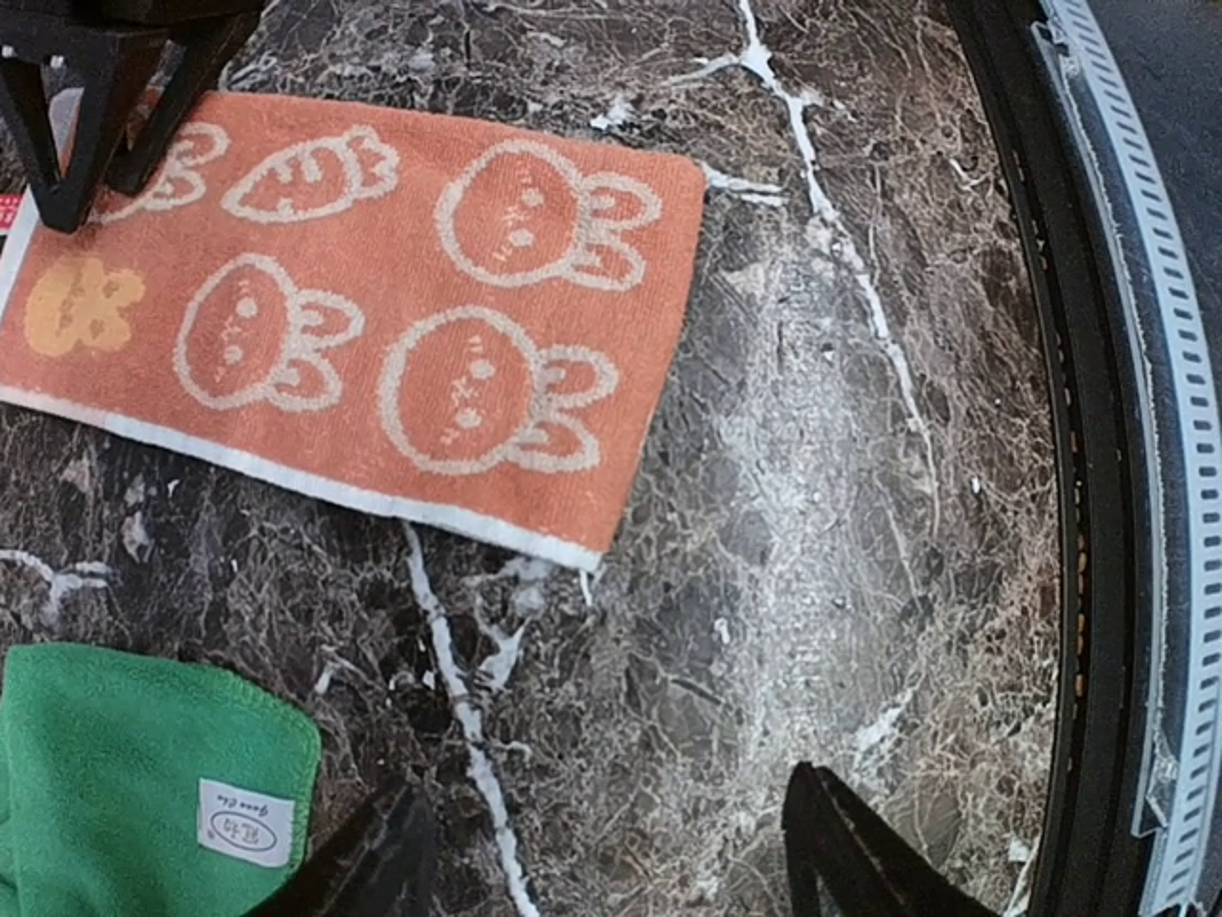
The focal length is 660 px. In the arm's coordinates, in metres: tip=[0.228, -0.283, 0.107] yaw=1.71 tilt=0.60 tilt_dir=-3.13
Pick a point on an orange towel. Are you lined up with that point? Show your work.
Orange towel: at (365, 306)
Going straight down, the gripper lands at: (582, 702)
Offset right in the image: about -0.064 m
Offset up in the image: about 0.116 m
Image right, in the arm's axes = (cos(yaw), sin(yaw)) = (cos(1.71), sin(1.71)) = (-0.139, 0.990)
Image up, in the arm's axes = (-sin(yaw), cos(yaw)) = (-0.990, -0.139)
Move = offset right * image right + offset up * image up = -0.064 * (-0.139, 0.990) + 0.116 * (-0.990, -0.139) = (-0.106, -0.079) m
Goal = tip + move = (0.228, -0.283) + (-0.106, -0.079) = (0.122, -0.362) m
Length of the move = sqrt((-0.106)^2 + (-0.079)^2) = 0.132 m
Lined up (within 0.02 m)? 0.132 >= 0.02, so no
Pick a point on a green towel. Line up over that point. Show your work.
Green towel: at (115, 782)
Going straight down, the gripper lands at: (582, 702)
Offset right in the image: about -0.157 m
Offset up in the image: about -0.037 m
Image right, in the arm's axes = (cos(yaw), sin(yaw)) = (cos(1.71), sin(1.71)) = (-0.139, 0.990)
Image up, in the arm's axes = (-sin(yaw), cos(yaw)) = (-0.990, -0.139)
Move = offset right * image right + offset up * image up = -0.157 * (-0.139, 0.990) + (-0.037) * (-0.990, -0.139) = (0.058, -0.150) m
Goal = tip + move = (0.228, -0.283) + (0.058, -0.150) = (0.286, -0.433) m
Length of the move = sqrt(0.058^2 + (-0.150)^2) = 0.161 m
Lined up before the move (within 0.02 m)? 0.161 >= 0.02, so no
